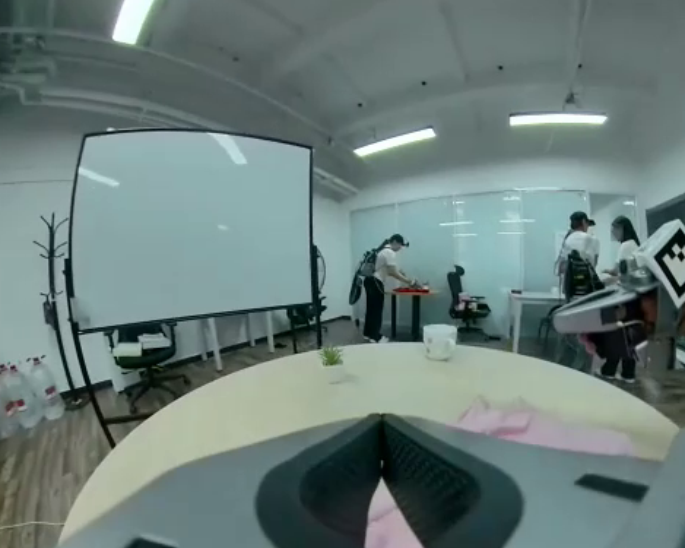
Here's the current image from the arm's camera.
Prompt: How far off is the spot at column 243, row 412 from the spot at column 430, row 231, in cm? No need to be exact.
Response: roughly 393 centimeters

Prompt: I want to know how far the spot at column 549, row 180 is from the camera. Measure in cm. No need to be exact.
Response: Around 251 centimeters.

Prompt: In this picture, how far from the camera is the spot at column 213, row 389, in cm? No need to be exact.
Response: Roughly 46 centimeters from the viewpoint.

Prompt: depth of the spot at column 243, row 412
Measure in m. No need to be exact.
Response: About 0.36 meters.

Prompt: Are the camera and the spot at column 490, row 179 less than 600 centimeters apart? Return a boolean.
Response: True

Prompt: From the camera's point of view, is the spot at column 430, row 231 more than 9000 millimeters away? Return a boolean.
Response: False

